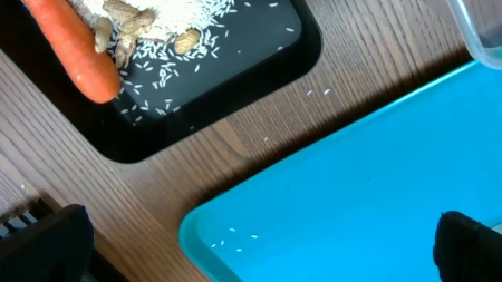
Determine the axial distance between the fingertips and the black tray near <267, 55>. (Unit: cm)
19.3 centimeters
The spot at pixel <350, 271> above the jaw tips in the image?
no
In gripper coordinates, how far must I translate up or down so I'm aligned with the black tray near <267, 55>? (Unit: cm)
down by 2.2 centimeters
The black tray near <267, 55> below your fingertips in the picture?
no
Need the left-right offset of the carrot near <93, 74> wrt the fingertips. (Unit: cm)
left by 12.2 centimeters
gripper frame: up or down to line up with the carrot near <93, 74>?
down
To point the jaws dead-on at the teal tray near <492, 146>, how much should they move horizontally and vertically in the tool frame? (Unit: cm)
right by 19.8 centimeters, then down by 10.4 centimeters
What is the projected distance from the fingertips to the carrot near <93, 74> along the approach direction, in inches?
6.6 inches
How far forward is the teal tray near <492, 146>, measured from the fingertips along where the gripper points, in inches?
7.5 inches
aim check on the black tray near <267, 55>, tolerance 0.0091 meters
no
